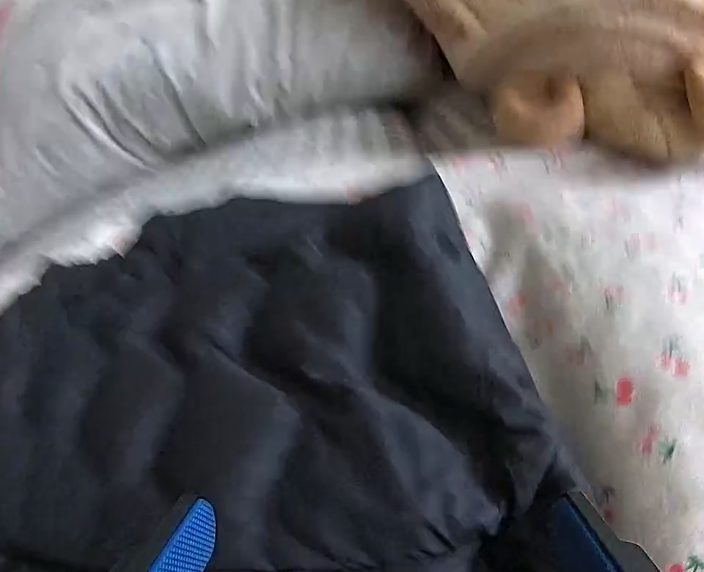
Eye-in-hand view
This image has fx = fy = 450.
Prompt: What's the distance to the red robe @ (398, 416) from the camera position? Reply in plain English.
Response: I can't find the red robe in this picture.

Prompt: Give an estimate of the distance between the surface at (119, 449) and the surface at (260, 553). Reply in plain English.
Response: The actual distance between the surface at (119, 449) and the surface at (260, 553) is close to 10 cm.

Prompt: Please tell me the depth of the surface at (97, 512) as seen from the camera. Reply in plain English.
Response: In camera coordinates, the surface at (97, 512) has a depth of 17 cm.

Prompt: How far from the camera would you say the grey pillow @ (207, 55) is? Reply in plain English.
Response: The image puts the grey pillow @ (207, 55) at a depth of 53 cm.

